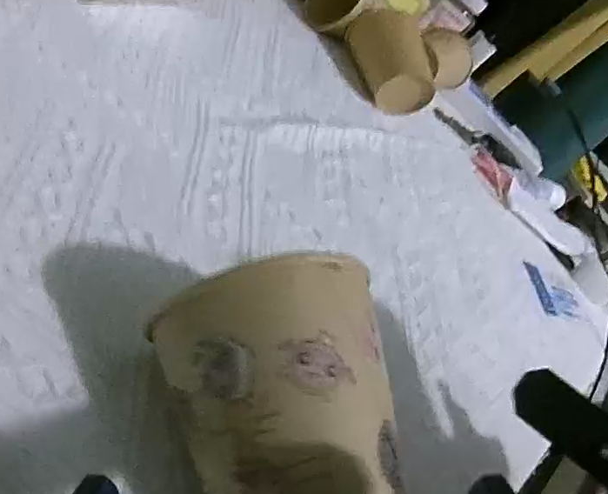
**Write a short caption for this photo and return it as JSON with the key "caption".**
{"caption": "A decorated brown paper cup on a white cloth, seen from a gripper camera"}

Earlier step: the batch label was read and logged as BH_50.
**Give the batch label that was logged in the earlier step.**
The batch label logged earlier was BH_50.

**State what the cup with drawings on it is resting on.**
The cup with drawings is on a white textured cloth.

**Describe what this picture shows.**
A brown paper cup with drawings on its side is on a white textured cloth, with more plain brown cups and assorted clutter farther back and dark gripper parts at the edge of the view.

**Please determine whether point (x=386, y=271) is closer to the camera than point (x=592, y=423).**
No.

